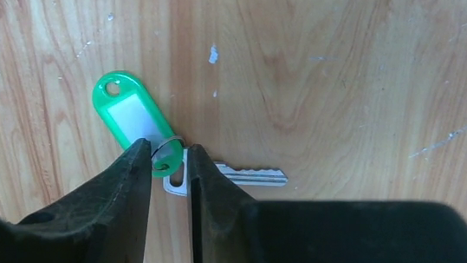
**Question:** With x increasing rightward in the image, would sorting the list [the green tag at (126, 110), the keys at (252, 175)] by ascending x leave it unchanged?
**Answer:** Yes

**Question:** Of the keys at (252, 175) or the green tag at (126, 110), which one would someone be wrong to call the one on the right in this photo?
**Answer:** The green tag

